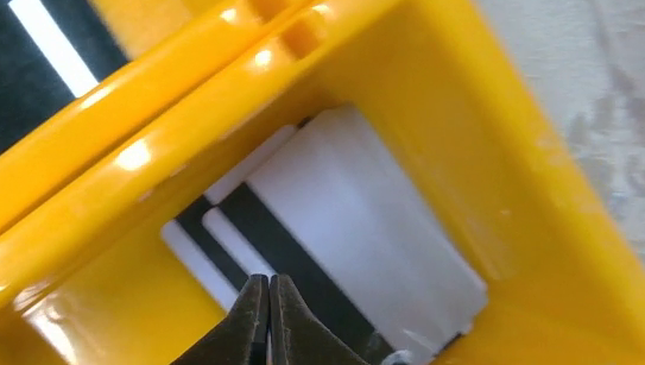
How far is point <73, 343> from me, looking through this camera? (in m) about 0.160 m
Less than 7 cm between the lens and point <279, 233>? no
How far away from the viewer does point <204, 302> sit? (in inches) about 6.7 in
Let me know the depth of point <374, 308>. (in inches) about 6.6 in
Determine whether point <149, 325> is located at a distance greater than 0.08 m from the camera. yes
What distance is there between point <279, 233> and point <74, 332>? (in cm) about 7.6 cm
